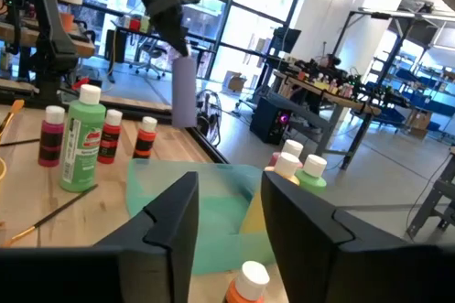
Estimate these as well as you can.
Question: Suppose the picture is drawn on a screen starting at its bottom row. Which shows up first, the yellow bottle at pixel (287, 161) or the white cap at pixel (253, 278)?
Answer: the white cap

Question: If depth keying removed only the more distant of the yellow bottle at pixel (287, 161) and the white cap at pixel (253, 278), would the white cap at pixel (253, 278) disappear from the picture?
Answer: no

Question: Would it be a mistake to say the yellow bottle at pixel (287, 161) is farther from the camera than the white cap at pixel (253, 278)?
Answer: no

